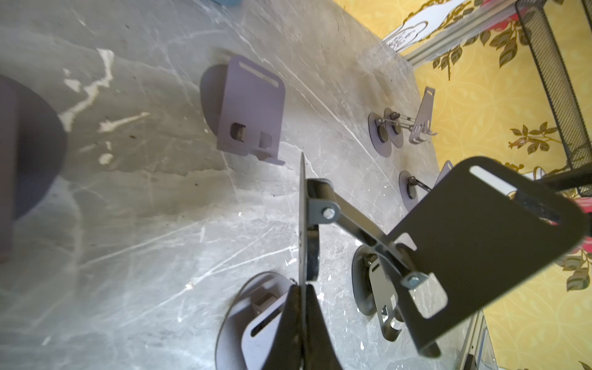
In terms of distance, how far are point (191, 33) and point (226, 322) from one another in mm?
227

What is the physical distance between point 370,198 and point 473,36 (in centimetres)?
61.9

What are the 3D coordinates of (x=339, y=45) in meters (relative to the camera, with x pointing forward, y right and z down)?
(0.366, 0.075, -0.222)

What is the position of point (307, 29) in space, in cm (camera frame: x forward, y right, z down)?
(30.8, 1.5, -20.9)

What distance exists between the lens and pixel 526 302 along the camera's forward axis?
55.9 cm

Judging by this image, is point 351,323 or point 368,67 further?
point 368,67

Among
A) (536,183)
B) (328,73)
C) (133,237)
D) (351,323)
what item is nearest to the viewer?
(536,183)

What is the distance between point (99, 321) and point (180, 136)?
0.379 ft

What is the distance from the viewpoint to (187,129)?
0.16 meters

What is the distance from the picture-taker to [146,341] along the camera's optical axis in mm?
124

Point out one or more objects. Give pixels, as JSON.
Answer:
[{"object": "plate", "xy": [480, 230]}]

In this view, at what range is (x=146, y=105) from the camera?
0.489ft

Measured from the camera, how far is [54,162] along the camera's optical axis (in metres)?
0.11

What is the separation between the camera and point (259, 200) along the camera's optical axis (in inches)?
7.68

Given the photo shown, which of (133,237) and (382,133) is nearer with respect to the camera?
(133,237)

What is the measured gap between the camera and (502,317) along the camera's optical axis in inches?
23.43

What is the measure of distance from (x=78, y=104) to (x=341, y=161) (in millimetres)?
260

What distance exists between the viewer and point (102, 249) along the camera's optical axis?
0.391 ft
